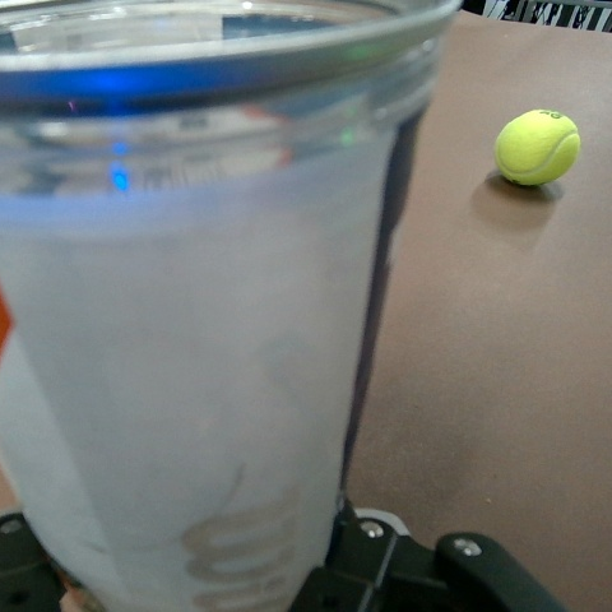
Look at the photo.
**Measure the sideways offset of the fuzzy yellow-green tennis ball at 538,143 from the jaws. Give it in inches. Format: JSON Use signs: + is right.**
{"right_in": 11}

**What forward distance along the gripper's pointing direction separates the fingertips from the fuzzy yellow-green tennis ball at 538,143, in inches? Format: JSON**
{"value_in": 11}

